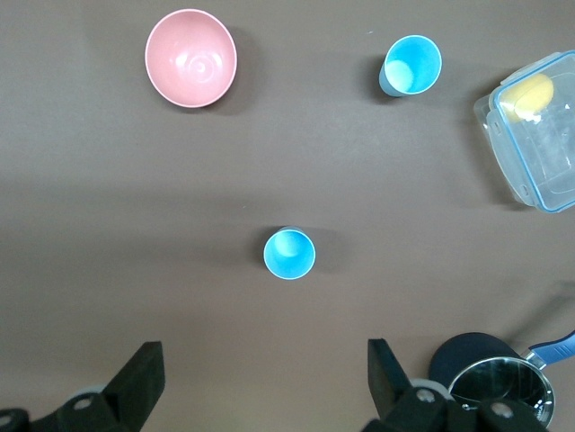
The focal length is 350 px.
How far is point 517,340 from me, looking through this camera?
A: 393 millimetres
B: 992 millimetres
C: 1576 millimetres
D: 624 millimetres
D: 624 millimetres
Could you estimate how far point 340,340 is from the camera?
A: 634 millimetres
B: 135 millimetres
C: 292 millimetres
A: 634 millimetres
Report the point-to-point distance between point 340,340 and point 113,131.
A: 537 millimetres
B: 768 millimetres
A: 537 millimetres
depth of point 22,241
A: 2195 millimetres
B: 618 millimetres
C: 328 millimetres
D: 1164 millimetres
B: 618 millimetres
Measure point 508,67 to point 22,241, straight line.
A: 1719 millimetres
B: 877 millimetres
B: 877 millimetres
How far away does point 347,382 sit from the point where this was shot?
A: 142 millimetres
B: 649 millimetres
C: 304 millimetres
B: 649 millimetres
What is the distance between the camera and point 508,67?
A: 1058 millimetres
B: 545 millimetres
B: 545 millimetres
